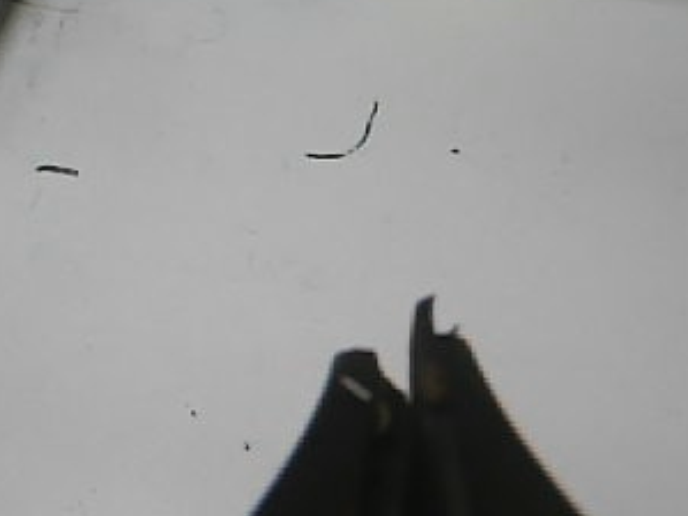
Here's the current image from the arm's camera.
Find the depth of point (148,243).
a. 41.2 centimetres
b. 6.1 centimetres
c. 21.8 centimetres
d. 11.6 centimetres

a. 41.2 centimetres

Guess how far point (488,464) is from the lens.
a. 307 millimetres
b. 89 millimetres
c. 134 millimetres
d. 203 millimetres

b. 89 millimetres

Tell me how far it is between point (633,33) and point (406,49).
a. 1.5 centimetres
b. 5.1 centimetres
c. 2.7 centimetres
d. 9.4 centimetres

d. 9.4 centimetres

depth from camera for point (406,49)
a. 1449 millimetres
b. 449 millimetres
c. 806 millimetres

b. 449 millimetres

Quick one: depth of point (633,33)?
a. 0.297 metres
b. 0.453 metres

b. 0.453 metres

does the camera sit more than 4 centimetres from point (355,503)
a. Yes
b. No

a. Yes

